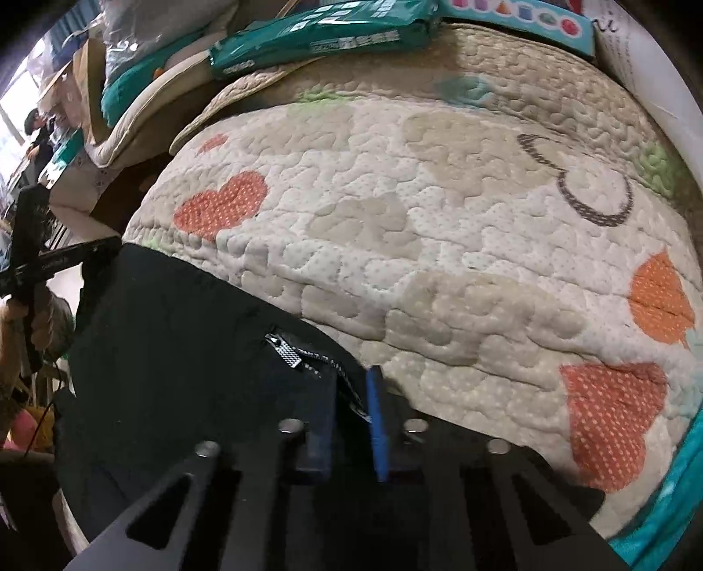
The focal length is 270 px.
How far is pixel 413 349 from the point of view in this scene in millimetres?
130

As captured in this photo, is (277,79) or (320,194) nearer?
(320,194)

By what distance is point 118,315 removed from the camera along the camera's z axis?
0.538ft

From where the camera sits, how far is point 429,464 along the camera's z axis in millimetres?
61

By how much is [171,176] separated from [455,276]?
322 millimetres

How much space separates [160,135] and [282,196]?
0.387 m

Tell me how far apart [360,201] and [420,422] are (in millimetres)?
138

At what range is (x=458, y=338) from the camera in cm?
11.8

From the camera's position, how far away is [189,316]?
0.152 metres

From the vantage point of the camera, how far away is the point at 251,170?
0.206m

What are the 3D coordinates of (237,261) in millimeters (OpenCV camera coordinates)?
(-71, -26, 161)

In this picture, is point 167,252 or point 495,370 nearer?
point 495,370

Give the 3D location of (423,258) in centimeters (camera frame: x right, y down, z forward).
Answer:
(4.1, -2.4, 14.0)

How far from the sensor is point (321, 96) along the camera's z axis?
25.7 cm

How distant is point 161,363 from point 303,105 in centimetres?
30.2

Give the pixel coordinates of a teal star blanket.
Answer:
(668, 505)

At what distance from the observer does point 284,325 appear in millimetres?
144

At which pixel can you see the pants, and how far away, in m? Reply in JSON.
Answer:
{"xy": [176, 334], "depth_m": 0.147}

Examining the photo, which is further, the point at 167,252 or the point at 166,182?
the point at 166,182
